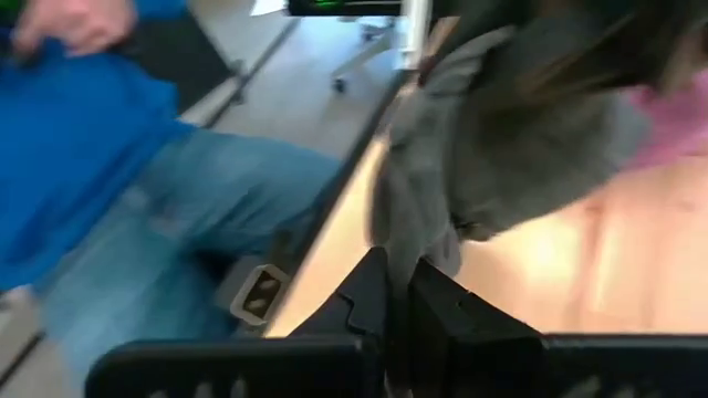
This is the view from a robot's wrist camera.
Please tell me the depth of pixel (29, 314) as seen from the camera. Report lengths in millimetres.
Answer:
1682 millimetres
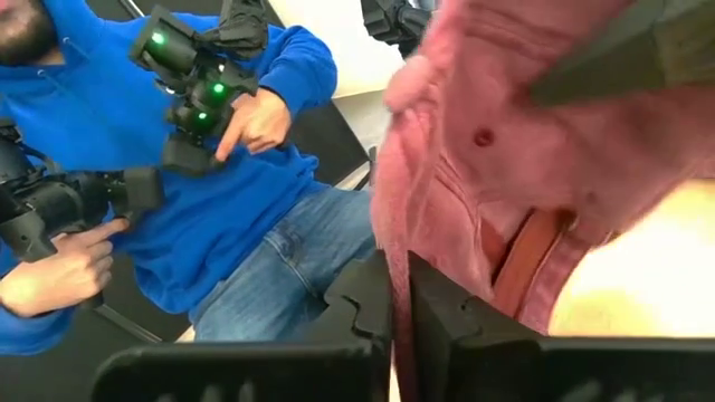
Please tell me the depth of pixel (62, 242) as seen from the camera. Report lengths in millimetres.
Answer:
480 millimetres
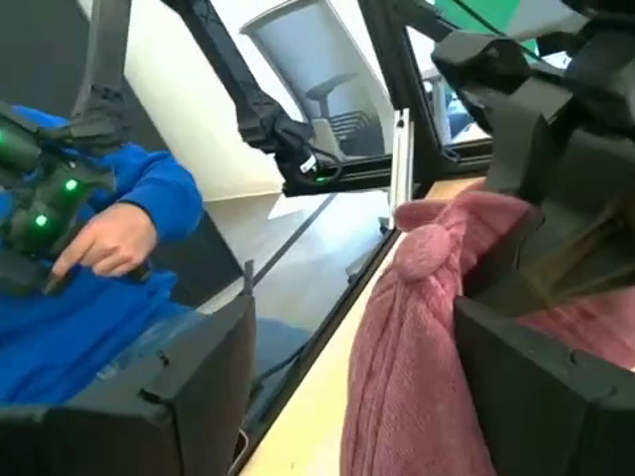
Please tell me the depth of pixel (446, 195) as seen from the camera. Report lengths in millimetres.
Answer:
539 millimetres
